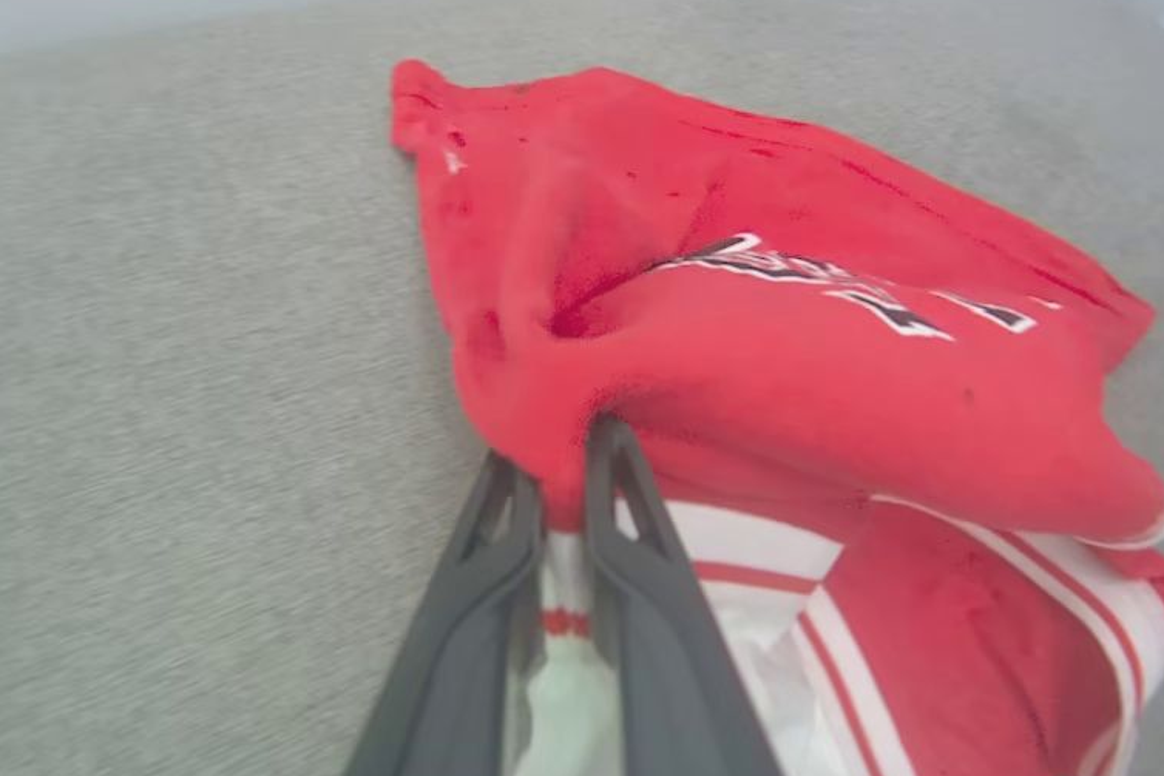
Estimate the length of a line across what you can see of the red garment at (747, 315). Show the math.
Actual size ≈ 30.0 cm
Opposite edges: (511, 86), (1144, 699)
Size in the image = √((1144 − 511)² + (699 − 86)²) = 881 px
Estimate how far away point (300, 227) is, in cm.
26.8
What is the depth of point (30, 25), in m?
0.44
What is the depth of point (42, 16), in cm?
44.4
